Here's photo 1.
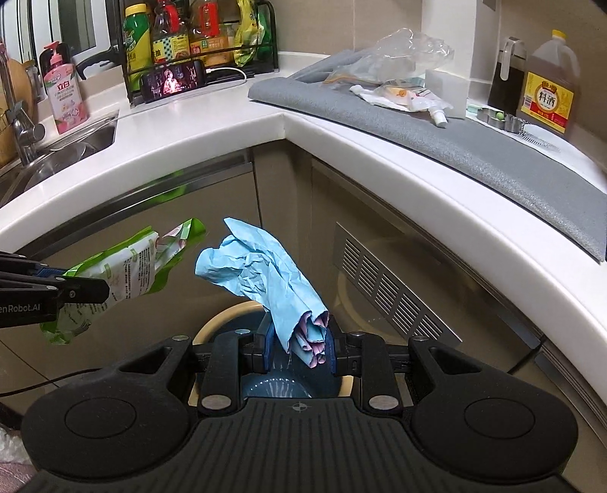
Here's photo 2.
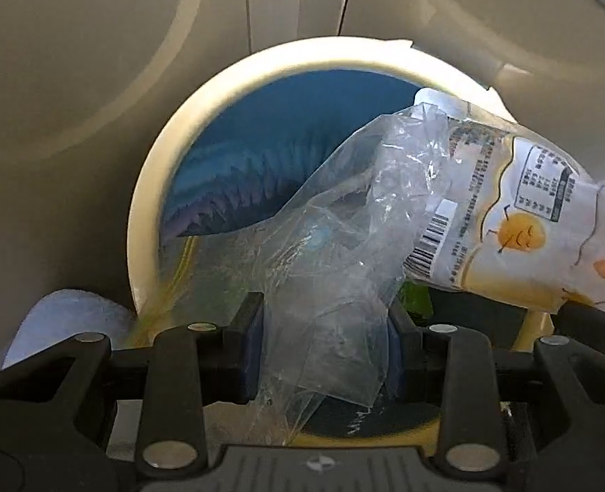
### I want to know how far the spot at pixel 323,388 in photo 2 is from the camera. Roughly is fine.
141 mm.

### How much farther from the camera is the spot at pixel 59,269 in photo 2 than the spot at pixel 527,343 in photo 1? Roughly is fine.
159 mm.

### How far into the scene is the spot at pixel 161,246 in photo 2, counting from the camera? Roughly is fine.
314 mm.

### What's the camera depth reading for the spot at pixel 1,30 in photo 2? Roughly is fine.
160 mm.

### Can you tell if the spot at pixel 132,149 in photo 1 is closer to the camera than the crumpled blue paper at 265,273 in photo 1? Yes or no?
No.

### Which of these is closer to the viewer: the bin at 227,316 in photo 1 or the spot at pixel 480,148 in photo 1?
The spot at pixel 480,148 in photo 1.

